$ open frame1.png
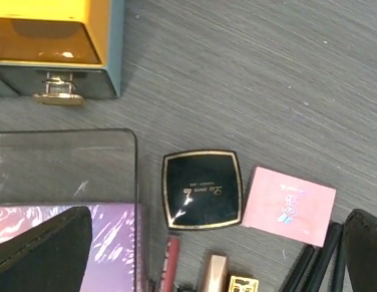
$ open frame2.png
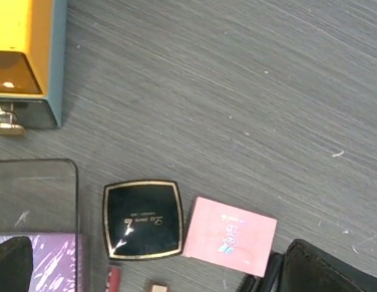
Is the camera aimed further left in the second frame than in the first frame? no
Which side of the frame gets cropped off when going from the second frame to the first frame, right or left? right
